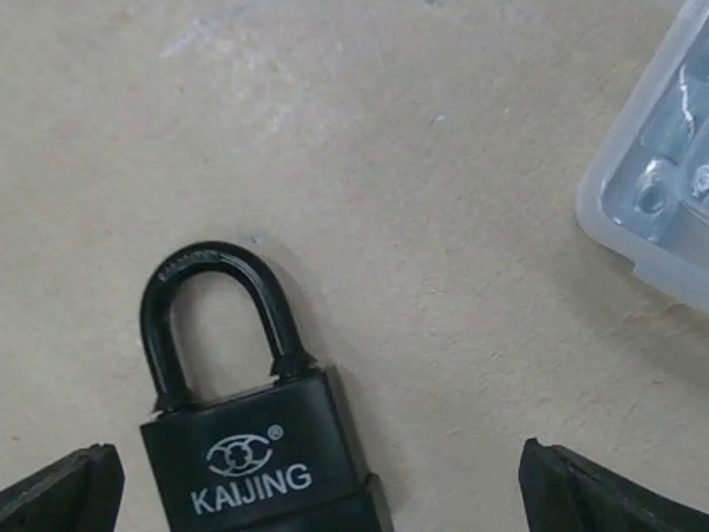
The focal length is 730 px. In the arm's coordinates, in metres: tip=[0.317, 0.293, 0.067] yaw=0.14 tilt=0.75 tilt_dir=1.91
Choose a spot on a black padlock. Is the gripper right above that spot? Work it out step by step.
Black padlock: pixel (271, 489)
Going straight down, the gripper lands at: (347, 405)
Error right in the image ≈ -0.017 m
Error up in the image ≈ -0.019 m
Image right, in the arm's axes = (cos(yaw), sin(yaw)) = (cos(0.14), sin(0.14)) = (0.990, 0.140)
Image up, in the arm's axes = (-sin(yaw), cos(yaw)) = (-0.140, 0.990)
Move = error right * image right + error up * image up = -0.017 * (0.990, 0.140) + (-0.019) * (-0.140, 0.990) = (-0.014, -0.021) m
Goal = tip + move = (0.317, 0.293) + (-0.014, -0.021) = (0.303, 0.272) m
Length of the move = sqrt((-0.014)^2 + (-0.021)^2) = 0.025 m
Lined up (within 0.02 m)? 0.025 >= 0.02, so no
